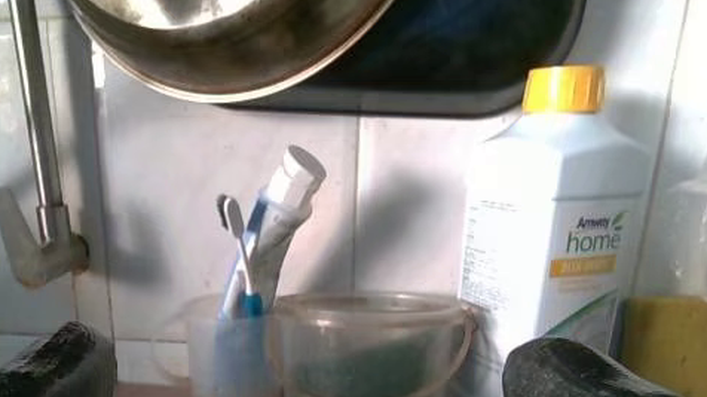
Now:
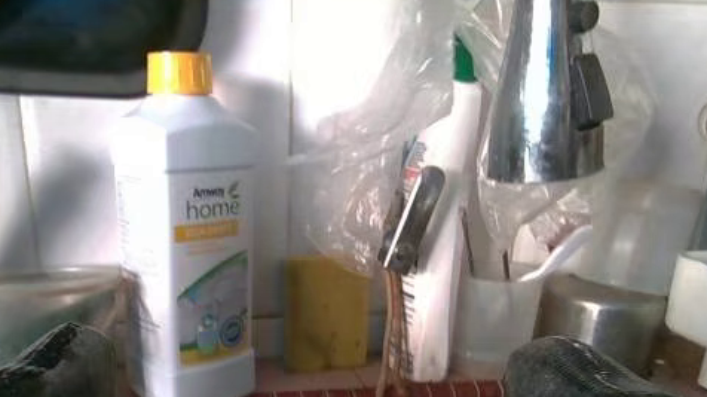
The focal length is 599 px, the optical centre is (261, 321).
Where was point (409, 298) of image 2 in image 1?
out of view
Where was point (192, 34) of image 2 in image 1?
[565, 46]
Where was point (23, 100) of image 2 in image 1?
[363, 121]
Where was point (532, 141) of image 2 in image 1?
out of view
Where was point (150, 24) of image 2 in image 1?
[533, 37]
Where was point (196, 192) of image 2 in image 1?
[581, 222]
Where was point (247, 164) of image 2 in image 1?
[636, 192]
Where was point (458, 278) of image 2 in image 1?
out of view
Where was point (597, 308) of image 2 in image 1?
out of view
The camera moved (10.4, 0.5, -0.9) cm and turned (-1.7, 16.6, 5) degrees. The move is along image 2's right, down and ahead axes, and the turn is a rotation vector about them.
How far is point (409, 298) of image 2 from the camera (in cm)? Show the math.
Match in image 1: out of view, so can't triangulate
Depth by eye ≈ 44.2 cm
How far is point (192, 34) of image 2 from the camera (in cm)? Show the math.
Match in image 1: (565, 46)
Lens distortion: small
Without the rotation = (565, 46) rotated by (1.7, -16.6, -5) degrees = (350, 34)
Shift in x = 350 - 192 = 158 px
Pixels from centre = 350 - 261 = 89 px
Depth = (focal length · move right - pixels from centre · move ahead) / shift = (599 · 10.4 - 89 · (-0.9)) / 158 = (6229.6 - (-80.1)) / 158 = 6309.7 / 158 = 39.9 cm
